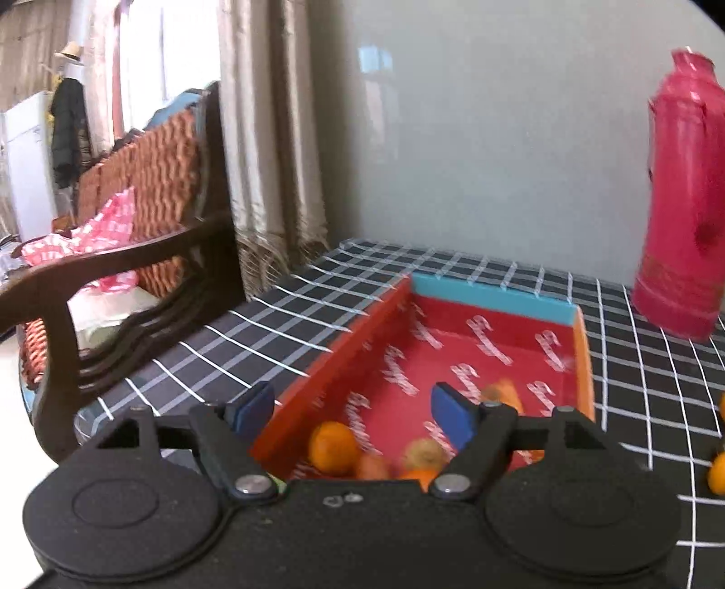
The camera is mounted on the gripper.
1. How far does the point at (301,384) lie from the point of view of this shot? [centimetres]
I'd say 18.8 centimetres.
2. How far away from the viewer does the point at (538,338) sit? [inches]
Maybe 10.6 inches.
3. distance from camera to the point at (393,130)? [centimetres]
The camera is 51.9 centimetres from the point at (393,130).
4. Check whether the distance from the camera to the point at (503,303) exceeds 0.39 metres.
no
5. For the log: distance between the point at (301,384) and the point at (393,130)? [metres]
~0.489 metres
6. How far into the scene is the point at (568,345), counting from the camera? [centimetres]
The point at (568,345) sits about 24.9 centimetres away.
